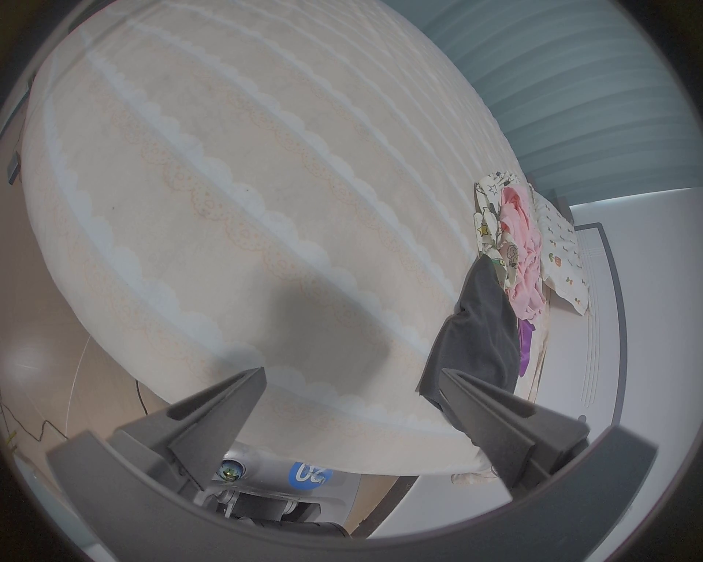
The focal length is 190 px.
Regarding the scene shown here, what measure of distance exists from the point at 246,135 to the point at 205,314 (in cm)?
12.3

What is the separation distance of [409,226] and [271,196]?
128 millimetres

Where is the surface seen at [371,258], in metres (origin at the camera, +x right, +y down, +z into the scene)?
(0.016, -0.018, 0.152)

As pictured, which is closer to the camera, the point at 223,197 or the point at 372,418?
the point at 223,197

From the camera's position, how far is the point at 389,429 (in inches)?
5.93

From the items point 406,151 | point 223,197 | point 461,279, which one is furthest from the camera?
point 461,279

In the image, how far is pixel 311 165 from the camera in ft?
0.43

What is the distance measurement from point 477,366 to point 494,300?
0.299ft

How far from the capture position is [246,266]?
0.337ft

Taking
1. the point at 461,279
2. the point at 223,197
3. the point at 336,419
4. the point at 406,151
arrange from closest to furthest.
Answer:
1. the point at 223,197
2. the point at 336,419
3. the point at 406,151
4. the point at 461,279

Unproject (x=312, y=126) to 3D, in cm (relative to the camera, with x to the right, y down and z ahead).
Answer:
(-3.2, -13.1, 13.2)

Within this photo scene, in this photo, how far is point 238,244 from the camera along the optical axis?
0.10 meters

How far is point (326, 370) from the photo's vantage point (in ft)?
0.41

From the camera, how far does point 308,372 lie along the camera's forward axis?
117 mm

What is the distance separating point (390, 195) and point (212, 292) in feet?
0.54

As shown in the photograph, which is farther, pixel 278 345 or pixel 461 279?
pixel 461 279

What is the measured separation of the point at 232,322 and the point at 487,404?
0.417 feet

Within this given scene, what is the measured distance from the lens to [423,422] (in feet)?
0.57

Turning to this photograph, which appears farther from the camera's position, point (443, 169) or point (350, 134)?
point (443, 169)

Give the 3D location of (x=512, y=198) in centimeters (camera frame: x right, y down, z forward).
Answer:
(31.1, -15.9, 27.7)

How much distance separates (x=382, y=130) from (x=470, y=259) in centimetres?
20.3

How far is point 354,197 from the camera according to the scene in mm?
148

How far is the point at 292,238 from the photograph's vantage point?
11.9 centimetres
